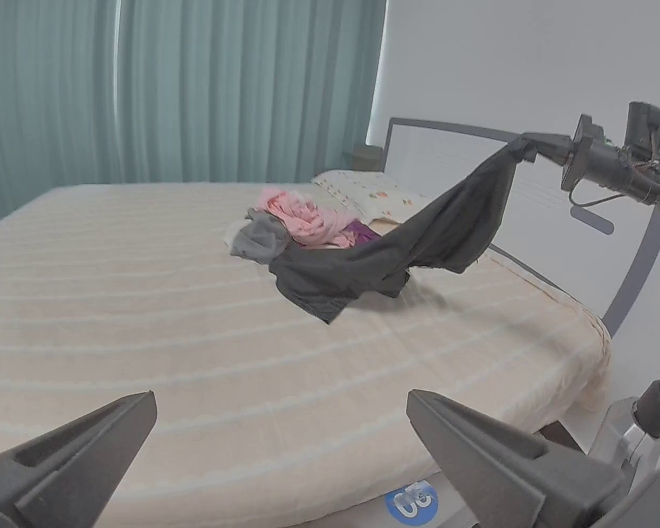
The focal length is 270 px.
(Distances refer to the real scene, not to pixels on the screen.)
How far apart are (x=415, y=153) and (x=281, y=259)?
3.720 ft

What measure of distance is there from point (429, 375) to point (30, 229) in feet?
4.06

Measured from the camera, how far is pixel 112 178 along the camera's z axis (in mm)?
1354

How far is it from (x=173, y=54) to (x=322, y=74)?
0.95 metres

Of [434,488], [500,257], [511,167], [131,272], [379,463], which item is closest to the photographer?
[379,463]

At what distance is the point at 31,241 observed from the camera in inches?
20.91

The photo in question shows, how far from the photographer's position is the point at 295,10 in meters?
1.31

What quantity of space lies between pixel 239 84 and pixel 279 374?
5.565 ft

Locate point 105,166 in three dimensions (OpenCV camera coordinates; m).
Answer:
(-1.387, -0.628, 1.304)

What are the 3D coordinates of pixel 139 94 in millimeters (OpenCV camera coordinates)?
(-1088, -1027, 1213)

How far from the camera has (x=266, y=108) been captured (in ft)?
5.12

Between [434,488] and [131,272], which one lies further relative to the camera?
[131,272]

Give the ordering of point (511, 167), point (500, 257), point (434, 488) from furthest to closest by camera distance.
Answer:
point (500, 257), point (434, 488), point (511, 167)

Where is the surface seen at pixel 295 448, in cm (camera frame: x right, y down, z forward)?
(-3.5, 22.4, 29.3)

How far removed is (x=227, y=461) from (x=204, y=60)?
1.86 metres

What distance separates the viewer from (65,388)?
0.25 metres

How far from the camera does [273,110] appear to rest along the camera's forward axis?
5.220ft

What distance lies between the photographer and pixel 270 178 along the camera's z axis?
1806 millimetres

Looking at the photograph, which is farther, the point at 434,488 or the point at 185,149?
the point at 185,149

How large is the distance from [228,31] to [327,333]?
1.77m

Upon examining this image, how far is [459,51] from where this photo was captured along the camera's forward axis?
3.439ft

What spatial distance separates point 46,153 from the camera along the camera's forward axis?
1089 millimetres

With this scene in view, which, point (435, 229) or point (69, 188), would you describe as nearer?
point (435, 229)
